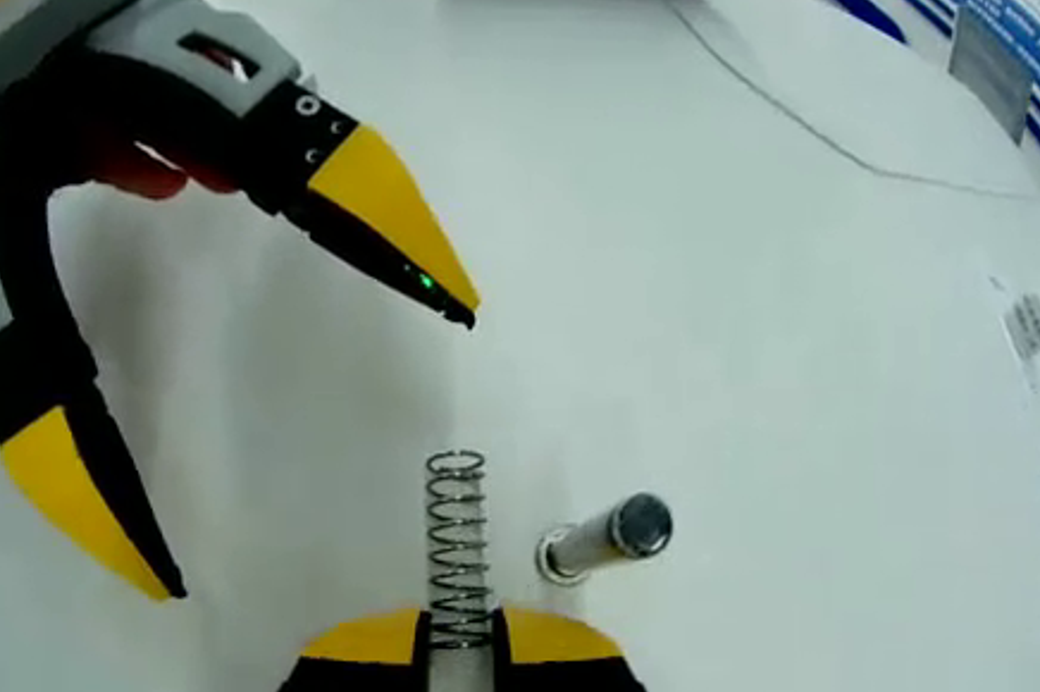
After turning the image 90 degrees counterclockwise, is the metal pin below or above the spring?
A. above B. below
A. above

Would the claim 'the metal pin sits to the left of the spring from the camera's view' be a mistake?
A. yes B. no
A. yes

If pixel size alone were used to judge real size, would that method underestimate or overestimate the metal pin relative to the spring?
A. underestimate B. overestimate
B. overestimate

